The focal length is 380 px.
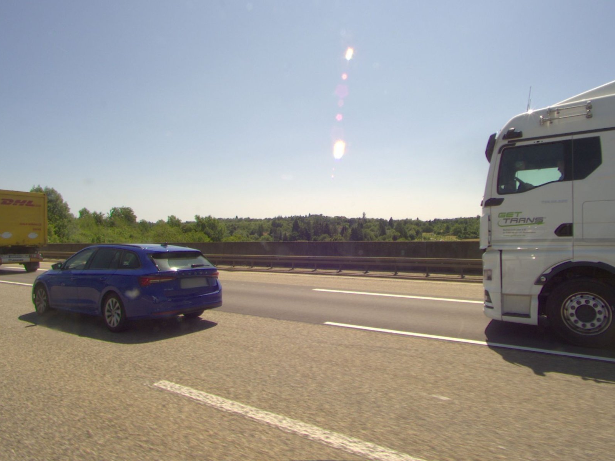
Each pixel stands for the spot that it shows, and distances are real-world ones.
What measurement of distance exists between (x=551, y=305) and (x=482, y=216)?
74.9 inches

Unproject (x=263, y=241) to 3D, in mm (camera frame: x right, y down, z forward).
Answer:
(-2396, 576, 20947)

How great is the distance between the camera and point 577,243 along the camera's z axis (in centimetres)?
535

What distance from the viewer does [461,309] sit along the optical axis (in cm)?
816

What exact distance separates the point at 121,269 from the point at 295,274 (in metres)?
10.7

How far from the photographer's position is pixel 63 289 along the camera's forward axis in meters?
7.41

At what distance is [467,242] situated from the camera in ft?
48.7

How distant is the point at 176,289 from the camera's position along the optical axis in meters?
6.06

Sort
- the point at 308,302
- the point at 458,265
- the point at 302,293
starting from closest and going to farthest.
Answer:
1. the point at 308,302
2. the point at 302,293
3. the point at 458,265

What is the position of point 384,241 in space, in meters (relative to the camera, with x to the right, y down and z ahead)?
(3.48, 0.48, 16.82)

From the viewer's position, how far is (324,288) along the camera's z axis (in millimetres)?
12057

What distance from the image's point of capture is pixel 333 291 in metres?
12.0

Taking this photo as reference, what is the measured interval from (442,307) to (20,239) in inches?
824

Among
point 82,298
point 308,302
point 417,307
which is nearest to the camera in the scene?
point 82,298

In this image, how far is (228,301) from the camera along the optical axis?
22.5 ft

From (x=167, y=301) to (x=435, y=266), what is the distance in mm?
11081

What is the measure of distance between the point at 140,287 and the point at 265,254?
578 inches

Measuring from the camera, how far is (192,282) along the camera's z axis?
20.9 ft

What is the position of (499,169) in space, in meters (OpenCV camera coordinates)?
(3.09, -0.94, 5.98)

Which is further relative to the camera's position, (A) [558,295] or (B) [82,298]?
(B) [82,298]

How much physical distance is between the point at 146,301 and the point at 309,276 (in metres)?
10.6

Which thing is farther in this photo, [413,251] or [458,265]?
[413,251]

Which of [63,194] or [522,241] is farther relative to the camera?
[63,194]
